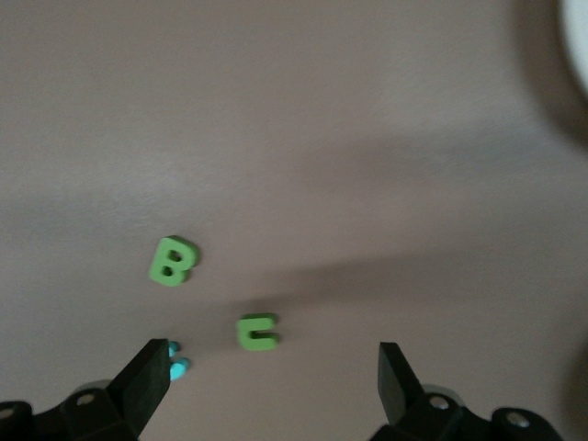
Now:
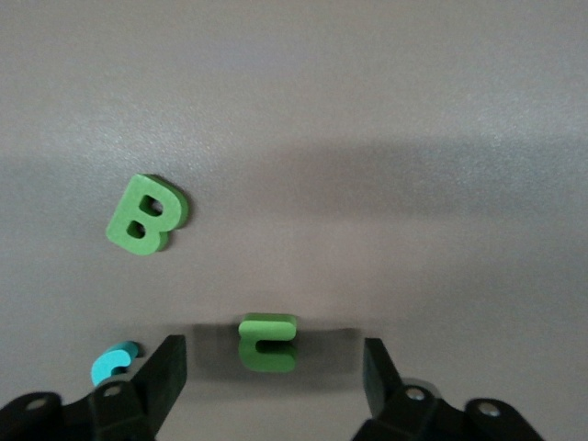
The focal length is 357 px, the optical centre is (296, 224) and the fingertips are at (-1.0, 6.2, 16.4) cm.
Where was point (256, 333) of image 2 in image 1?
[247, 326]
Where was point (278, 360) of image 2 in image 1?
[264, 342]
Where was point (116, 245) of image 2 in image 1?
[155, 282]
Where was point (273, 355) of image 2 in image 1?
[260, 339]
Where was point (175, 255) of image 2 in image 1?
[193, 284]
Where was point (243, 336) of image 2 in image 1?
[239, 329]
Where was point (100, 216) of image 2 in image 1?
[143, 264]
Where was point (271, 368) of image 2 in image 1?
[260, 348]
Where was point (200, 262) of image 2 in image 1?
[210, 286]
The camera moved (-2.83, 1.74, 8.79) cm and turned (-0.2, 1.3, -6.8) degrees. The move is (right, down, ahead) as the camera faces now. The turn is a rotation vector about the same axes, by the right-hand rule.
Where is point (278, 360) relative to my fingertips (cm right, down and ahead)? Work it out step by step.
In image 1: (264, 342)
Lens distortion: small
Without the rotation = (264, 342) rotated by (0.2, -1.3, 6.8) degrees = (242, 336)
Parallax in x = 242 − 278 = -36 px
Pixels from centre = 242 − 296 = -54 px
Depth = (focal length × move right − pixels from centre × move ahead) ÷ parallax = (357 × (-2.83) − (-54) × 8.79) ÷ (-36) = (-1010.31 − (-474.66)) ÷ (-36) = -535.65 ÷ (-36) = 14.9 cm
Right of the camera = (x − centre x) × depth ÷ focal length = (278 − 296) × 14.9 ÷ 357 = -0.8 cm
Down from the camera = (y − centre y) × depth ÷ focal length = (360 − 224) × 14.9 ÷ 357 = 5.7 cm
From the fingertips = (right, down, depth) − fingertips = (-0.8, 5.7, 14.9) − (-1.0, 6.2, 16.4) = (0.2, -0.5, -1.5) cm
Would closing now pinch that exact spot? yes
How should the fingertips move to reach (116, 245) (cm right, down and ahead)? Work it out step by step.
In image 1: (155, 282)
Lens distortion: small
Without the rotation = (155, 282) rotated by (0.2, -1.3, 6.8) degrees = (140, 264)
Parallax in x = 140 − 116 = 24 px
Pixels from centre = 140 − 296 = -156 px
Depth = (focal length × move right − pixels from centre × move ahead) ÷ parallax = (357 × (-2.83) − (-156) × 8.79) ÷ 24 = (-1010.31 − (-1371.24)) ÷ 24 = 360.93 ÷ 24 = 15.0 cm
Right of the camera = (x − centre x) × depth ÷ focal length = (116 − 296) × 15.0 ÷ 357 = -7.6 cm
Down from the camera = (y − centre y) × depth ÷ focal length = (245 − 224) × 15.0 ÷ 357 = 0.9 cm
From the fingertips = (right, down, depth) − fingertips = (-7.6, 0.9, 15.0) − (-1.0, 6.2, 16.4) = (-6.6, -5.3, -1.4) cm
Would closing now pinch that exact spot? no
